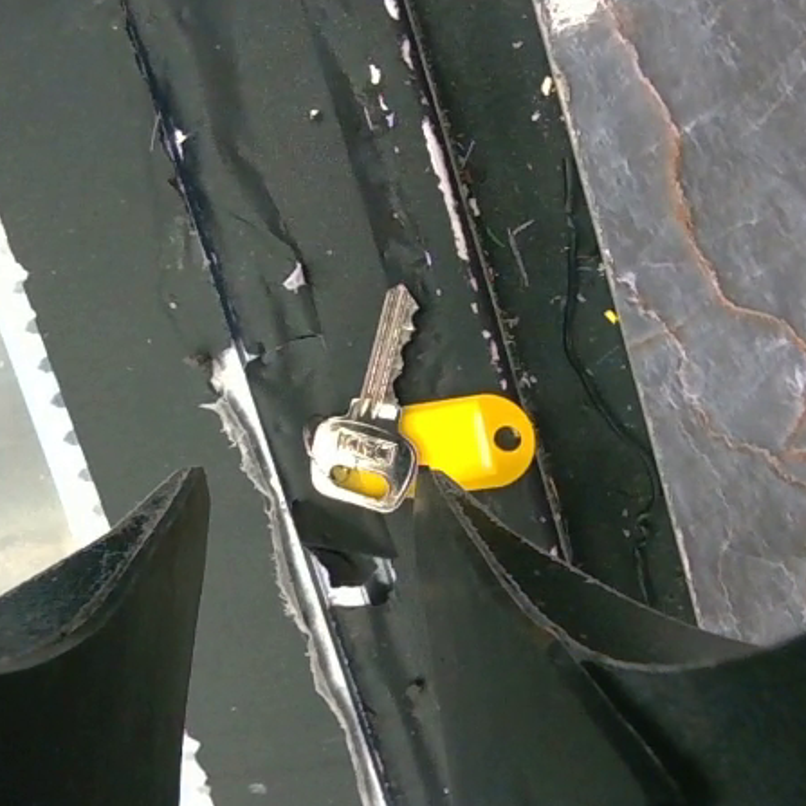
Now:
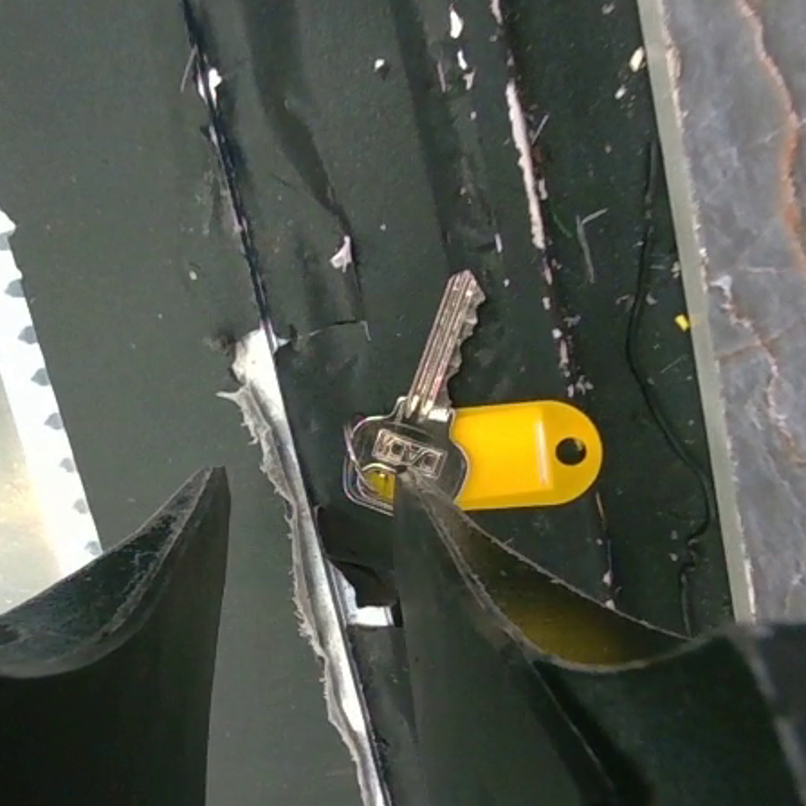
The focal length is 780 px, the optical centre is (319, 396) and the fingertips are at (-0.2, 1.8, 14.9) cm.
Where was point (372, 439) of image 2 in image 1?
[333, 437]
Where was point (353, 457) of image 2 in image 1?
[319, 454]
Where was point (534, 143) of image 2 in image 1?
[463, 167]
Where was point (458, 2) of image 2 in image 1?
[375, 55]
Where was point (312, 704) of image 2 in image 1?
[300, 677]
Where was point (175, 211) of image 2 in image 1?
[154, 252]
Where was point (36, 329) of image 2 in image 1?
[51, 359]
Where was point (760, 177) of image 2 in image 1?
[650, 183]
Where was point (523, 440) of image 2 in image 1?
[465, 431]
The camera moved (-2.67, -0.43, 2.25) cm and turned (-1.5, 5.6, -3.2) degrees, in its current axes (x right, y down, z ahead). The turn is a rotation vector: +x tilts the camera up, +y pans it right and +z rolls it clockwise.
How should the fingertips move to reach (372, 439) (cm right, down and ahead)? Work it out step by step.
Same point in image 1: (333, 437)
Lens distortion: small
Without the rotation = (333, 437) rotated by (1.5, -5.6, 3.2) degrees = (255, 415)
Shift in x = 255 − 372 = -117 px
Pixels from centre = 255 − 319 = -64 px
Depth = (focal length × move right − pixels from centre × move ahead) / shift = (780 × (-2.67) − (-64) × 2.25) / (-117) = (-2082.6 − (-144)) / (-117) = -1938.6 / (-117) = 16.6 cm
Right of the camera = (x − centre x) × depth / focal length = (372 − 319) × 16.6 / 780 = 1.1 cm
Down from the camera = (y − centre y) × depth / focal length = (439 − 396) × 16.6 / 780 = 0.9 cm
From the fingertips = (right, down, depth) − fingertips = (1.1, 0.9, 16.6) − (-0.2, 1.8, 14.9) = (1.3, -0.9, 1.7) cm
Between the fingers? no
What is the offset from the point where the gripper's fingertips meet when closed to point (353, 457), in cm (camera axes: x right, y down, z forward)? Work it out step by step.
Same point in image 1: (319, 454)
Lens distortion: small
Without the rotation = (319, 454) rotated by (1.5, -5.6, 3.2) degrees = (240, 432)
Shift in x = 240 − 353 = -113 px
Pixels from centre = 240 − 319 = -79 px
Depth = (focal length × move right − pixels from centre × move ahead) / shift = (780 × (-2.67) − (-79) × 2.25) / (-113) = (-2082.6 − (-177.75)) / (-113) = -1904.85 / (-113) = 16.9 cm
Right of the camera = (x − centre x) × depth / focal length = (353 − 319) × 16.9 / 780 = 0.7 cm
Down from the camera = (y − centre y) × depth / focal length = (457 − 396) × 16.9 / 780 = 1.3 cm
From the fingertips = (right, down, depth) − fingertips = (0.7, 1.3, 16.9) − (-0.2, 1.8, 14.9) = (0.9, -0.5, 2.0) cm
Between the fingers? no
